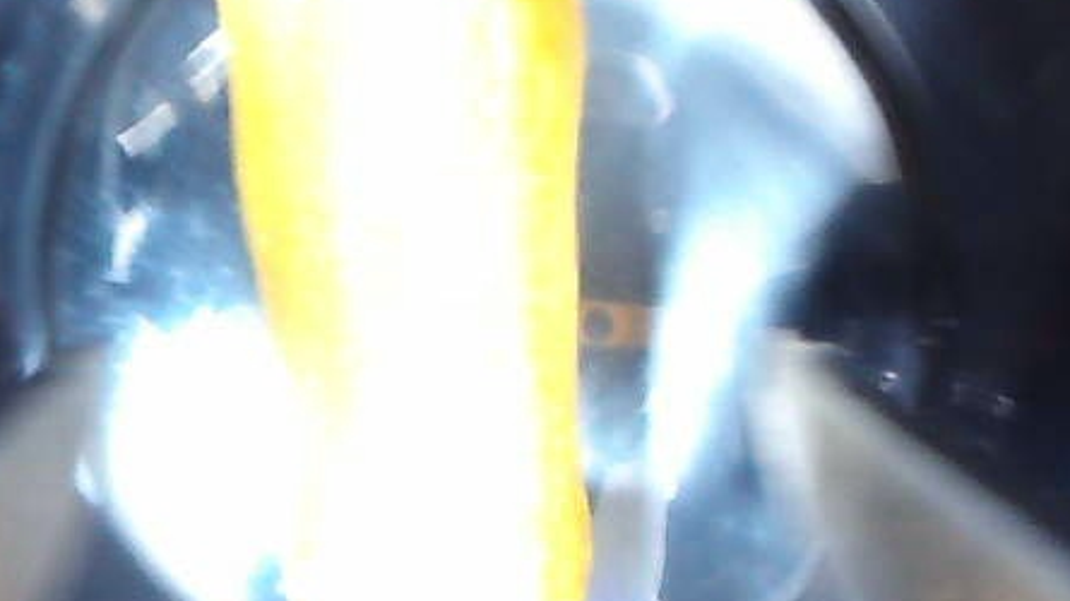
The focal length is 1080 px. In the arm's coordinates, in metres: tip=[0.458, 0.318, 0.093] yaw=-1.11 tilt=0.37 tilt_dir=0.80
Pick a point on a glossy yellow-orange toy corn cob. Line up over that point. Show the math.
Glossy yellow-orange toy corn cob: at (405, 229)
Where the gripper would land: (458, 362)
Error right in the picture ≈ -0.001 m
Error up in the picture ≈ 0.020 m
Picture right, in the arm's axes = (cos(yaw), sin(yaw)) = (cos(-1.11), sin(-1.11)) = (0.445, -0.896)
Picture up, in the arm's axes = (-sin(yaw), cos(yaw)) = (0.896, 0.445)
Move = error right × picture right + error up × picture up = -0.001 × (0.445, -0.896) + 0.020 × (0.896, 0.445) = (0.017, 0.010) m
New position = tip + move = (0.458, 0.318) + (0.017, 0.010) = (0.475, 0.328) m
Length of the move = √(0.017² + 0.010²) = 0.01972 m
Lined up to begin with (within 0.02 m)? 0.01972 < 0.02, so yes
